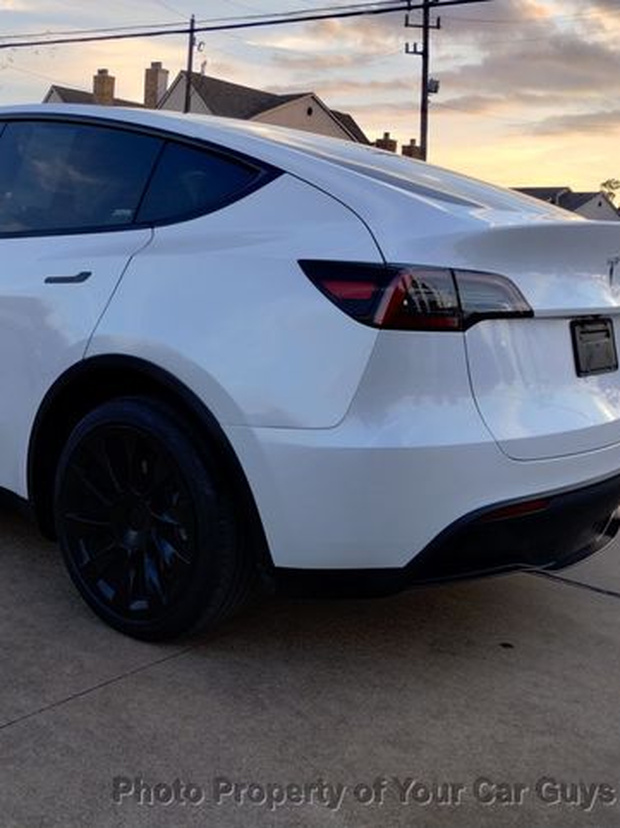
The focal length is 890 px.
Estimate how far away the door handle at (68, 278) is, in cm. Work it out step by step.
Endpoints: (43, 282), (91, 275)
Physical span ~ 14.2 cm
Span in the image = sqrt((91 - 43)**2 + (282 - 275)**2) = 49 px
Depth = focal length * physical span / span in the image = 890 * 14.2 / 49 = 257.9 cm
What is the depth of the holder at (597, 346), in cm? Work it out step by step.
Endpoints: (590, 317), (598, 374)
Physical span ~ 16.3 cm
Span in the image = sqrt((598 - 590)**2 + (374 - 317)**2) = 58 px
Depth = focal length * physical span / span in the image = 890 * 16.3 / 58 = 250.1 cm
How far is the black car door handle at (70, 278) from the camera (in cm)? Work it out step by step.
Endpoints: (44, 282), (91, 275)
Physical span ~ 14.0 cm
Span in the image = sqrt((91 - 44)**2 + (282 - 275)**2) = 48 px
Depth = focal length * physical span / span in the image = 890 * 14.0 / 48 = 259.6 cm
